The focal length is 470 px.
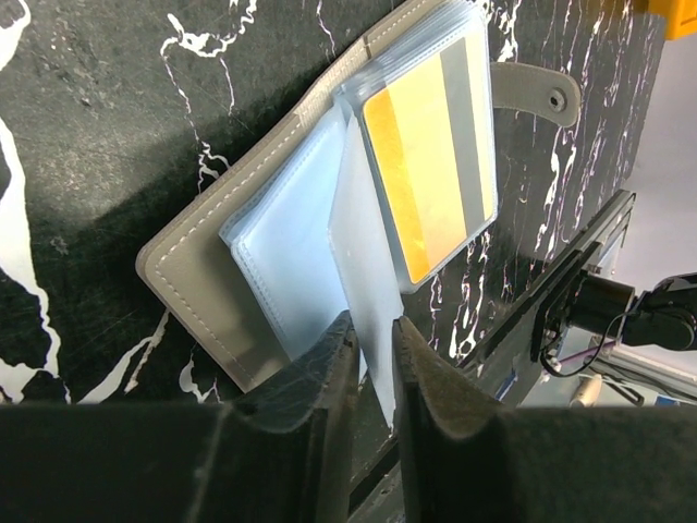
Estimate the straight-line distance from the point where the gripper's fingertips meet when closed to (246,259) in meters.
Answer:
0.050

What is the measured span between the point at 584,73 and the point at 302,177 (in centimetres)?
31.6

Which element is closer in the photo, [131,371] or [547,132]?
[131,371]

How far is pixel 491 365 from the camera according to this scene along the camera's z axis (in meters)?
0.381

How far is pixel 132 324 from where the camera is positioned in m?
0.120

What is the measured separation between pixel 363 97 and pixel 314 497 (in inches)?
4.49

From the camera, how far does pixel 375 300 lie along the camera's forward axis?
0.512 feet

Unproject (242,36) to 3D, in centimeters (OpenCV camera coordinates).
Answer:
(-2.7, -5.7, 12.1)

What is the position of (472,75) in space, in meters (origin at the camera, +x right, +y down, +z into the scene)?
(0.044, -0.066, 0.166)

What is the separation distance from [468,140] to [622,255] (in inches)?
27.26

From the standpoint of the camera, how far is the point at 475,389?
0.278 feet

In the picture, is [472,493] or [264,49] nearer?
[472,493]

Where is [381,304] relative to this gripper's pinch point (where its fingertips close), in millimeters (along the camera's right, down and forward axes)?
(4, -4, 15)

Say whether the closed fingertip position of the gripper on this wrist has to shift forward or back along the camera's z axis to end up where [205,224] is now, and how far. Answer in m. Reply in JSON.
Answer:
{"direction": "back", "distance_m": 0.028}

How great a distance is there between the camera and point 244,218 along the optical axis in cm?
12.0

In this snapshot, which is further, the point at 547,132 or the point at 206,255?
the point at 547,132

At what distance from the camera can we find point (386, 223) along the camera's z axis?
0.170 m

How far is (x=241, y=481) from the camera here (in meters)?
0.039

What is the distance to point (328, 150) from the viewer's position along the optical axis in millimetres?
135

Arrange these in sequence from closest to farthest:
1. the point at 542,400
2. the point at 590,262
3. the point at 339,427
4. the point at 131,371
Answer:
the point at 339,427 < the point at 131,371 < the point at 590,262 < the point at 542,400

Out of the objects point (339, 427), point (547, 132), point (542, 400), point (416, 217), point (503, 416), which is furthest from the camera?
point (542, 400)

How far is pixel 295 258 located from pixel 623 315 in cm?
45.6

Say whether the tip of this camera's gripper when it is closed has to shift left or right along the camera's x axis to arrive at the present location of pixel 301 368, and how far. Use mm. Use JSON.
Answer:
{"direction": "left", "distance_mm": 18}

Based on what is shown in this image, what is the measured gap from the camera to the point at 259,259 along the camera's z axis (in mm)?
121

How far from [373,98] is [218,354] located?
0.089 meters

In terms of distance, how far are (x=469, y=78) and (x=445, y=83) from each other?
0.013 m

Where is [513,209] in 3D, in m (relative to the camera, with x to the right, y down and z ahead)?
(0.111, -0.035, 0.308)
